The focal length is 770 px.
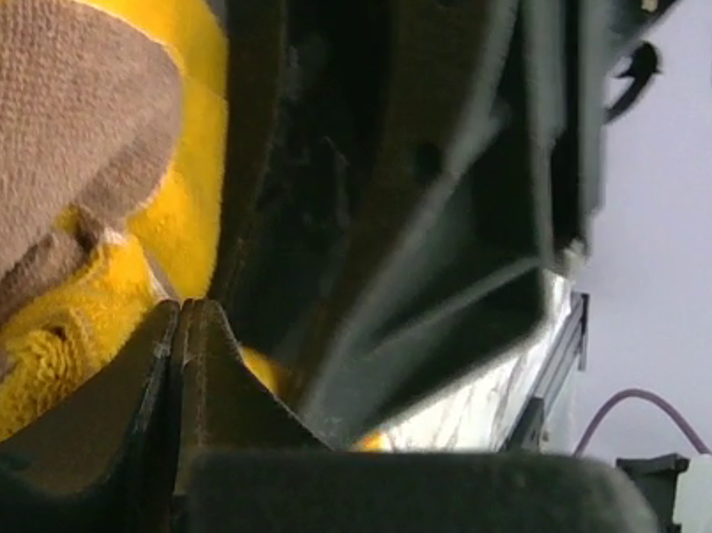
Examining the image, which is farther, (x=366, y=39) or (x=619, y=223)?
(x=619, y=223)

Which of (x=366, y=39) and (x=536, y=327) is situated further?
(x=536, y=327)

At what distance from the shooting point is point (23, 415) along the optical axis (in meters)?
0.113

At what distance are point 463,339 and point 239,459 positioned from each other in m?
0.159

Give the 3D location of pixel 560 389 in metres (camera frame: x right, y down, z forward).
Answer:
(0.194, 0.118, 0.801)

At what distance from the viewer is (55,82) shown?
0.368 feet

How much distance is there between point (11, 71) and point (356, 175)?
0.293ft

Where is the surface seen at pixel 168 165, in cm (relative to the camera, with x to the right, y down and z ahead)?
(-3.7, -2.0, 14.5)

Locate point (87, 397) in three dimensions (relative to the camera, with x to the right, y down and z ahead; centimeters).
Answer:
(-3.3, 1.6, 9.1)

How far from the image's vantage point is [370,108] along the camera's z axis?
17.4 centimetres

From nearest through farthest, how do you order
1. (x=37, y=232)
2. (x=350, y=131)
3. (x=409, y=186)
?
(x=37, y=232), (x=409, y=186), (x=350, y=131)

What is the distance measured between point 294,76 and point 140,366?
0.086 metres

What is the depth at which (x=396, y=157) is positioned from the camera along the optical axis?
0.150 metres

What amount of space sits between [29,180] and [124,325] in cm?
3.2

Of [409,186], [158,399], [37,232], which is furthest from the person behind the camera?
[409,186]

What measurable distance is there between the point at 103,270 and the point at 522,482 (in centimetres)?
10.9

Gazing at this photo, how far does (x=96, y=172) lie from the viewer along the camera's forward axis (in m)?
0.126

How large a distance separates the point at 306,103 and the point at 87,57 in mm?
63

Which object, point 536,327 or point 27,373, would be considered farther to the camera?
point 536,327

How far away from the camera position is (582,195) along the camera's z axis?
0.182 meters

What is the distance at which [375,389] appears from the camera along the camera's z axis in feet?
0.588

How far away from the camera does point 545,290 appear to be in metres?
0.190

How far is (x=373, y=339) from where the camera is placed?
0.551 ft
